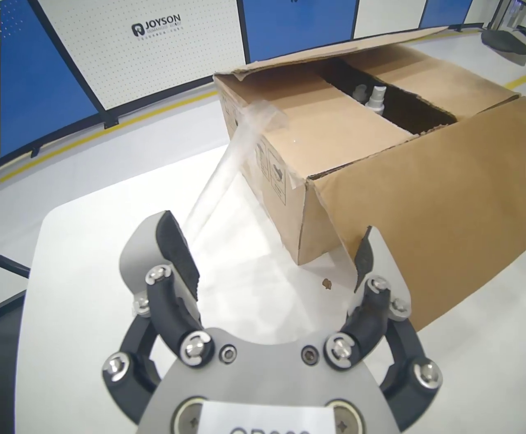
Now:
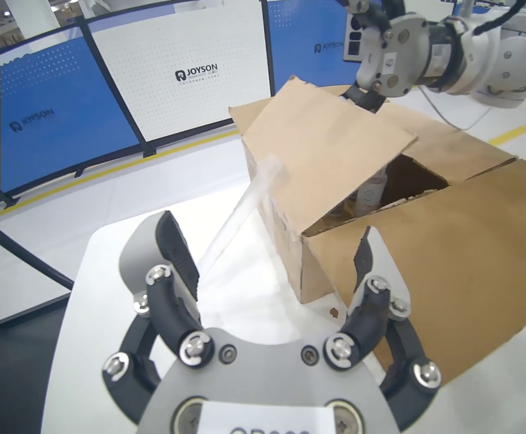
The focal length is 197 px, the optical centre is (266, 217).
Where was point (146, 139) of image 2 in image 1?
[105, 108]
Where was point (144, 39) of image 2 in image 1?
out of view
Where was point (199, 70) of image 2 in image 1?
[159, 22]
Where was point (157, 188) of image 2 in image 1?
[125, 162]
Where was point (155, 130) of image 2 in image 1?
[114, 96]
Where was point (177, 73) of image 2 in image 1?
[134, 27]
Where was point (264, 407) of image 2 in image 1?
on the gripper
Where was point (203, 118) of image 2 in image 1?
[169, 80]
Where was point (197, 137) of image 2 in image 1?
[165, 103]
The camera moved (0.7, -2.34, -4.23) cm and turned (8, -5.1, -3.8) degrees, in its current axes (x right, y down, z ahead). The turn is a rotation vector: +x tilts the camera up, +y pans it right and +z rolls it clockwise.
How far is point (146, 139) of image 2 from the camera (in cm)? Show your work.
Match in image 1: (105, 108)
Lens distortion: too large to triangulate
Depth by eye ≈ 197.3 cm
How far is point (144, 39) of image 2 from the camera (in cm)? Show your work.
Match in image 1: out of view, so can't triangulate
Depth by eye ≈ 148.8 cm
